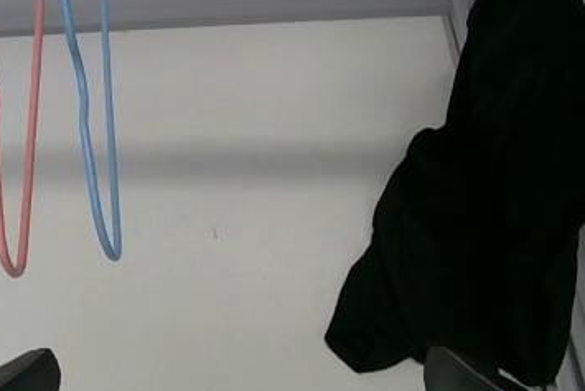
I need the approach-axis distance from the fingertips to the black garment at x=566, y=94. Answer: 8.6 inches
In the left-right direction, how far is the black garment at x=566, y=94 from the fingers? Answer: Right by 6.9 inches
